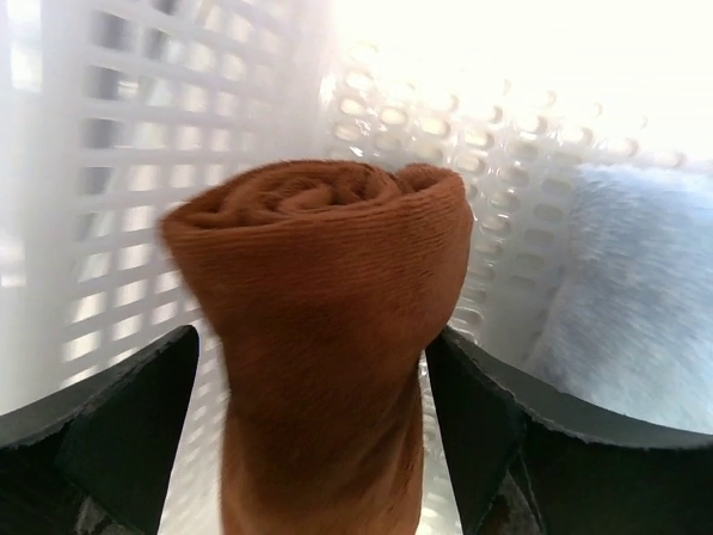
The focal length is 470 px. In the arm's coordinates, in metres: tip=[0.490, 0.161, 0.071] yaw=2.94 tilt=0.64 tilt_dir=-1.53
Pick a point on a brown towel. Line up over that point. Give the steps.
Brown towel: pixel (324, 269)
Where the gripper would land: (312, 329)
Error right in the image ≈ 0.012 m
Error up in the image ≈ 0.031 m
Image right, in the arm's axes = (cos(yaw), sin(yaw)) = (cos(2.94), sin(2.94)) = (-0.980, 0.200)
Image up, in the arm's axes = (-sin(yaw), cos(yaw)) = (-0.200, -0.980)
Move = error right × image right + error up × image up = 0.012 × (-0.980, 0.200) + 0.031 × (-0.200, -0.980) = (-0.018, -0.028) m
Target = tip + move = (0.490, 0.161) + (-0.018, -0.028) = (0.472, 0.133) m
Length of the move = √((-0.018)² + (-0.028)²) = 0.033 m
Lined up already (within 0.02 m)? 0.033 ≥ 0.02, so no
